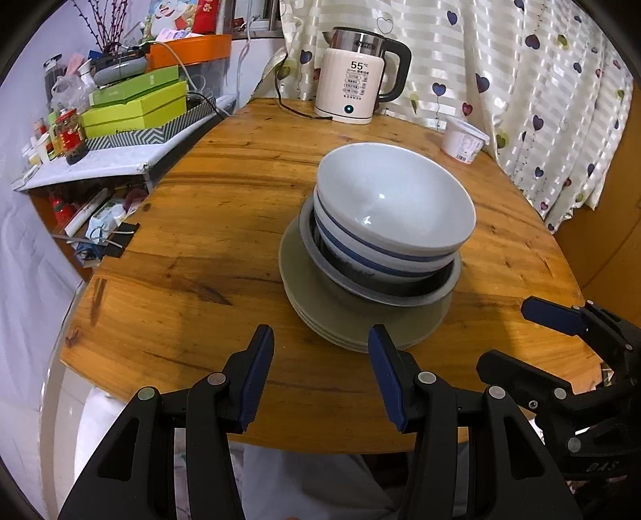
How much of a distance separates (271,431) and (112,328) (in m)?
0.161

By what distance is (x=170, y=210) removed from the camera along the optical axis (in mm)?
249

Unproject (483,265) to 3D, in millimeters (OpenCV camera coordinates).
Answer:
(210, -3, 263)

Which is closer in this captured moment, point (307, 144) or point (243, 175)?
point (243, 175)

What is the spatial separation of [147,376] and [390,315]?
0.622 ft

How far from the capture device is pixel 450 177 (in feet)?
0.537

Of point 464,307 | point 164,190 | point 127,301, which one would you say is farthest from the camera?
point 164,190

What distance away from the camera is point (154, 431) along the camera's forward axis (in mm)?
48

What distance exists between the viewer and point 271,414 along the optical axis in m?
0.144

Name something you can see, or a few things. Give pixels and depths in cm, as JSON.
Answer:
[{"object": "plates", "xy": [353, 320], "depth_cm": 16.1}, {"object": "bowls", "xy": [395, 207], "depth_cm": 18.3}]

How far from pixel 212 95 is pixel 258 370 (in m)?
0.774

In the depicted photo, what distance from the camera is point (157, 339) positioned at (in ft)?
0.529

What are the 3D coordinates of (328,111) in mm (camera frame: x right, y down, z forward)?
(22, -361, 481)

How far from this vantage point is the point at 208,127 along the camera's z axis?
1.651ft

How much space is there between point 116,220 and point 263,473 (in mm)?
712

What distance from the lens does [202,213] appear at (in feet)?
0.823

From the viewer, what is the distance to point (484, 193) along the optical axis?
1.298 ft
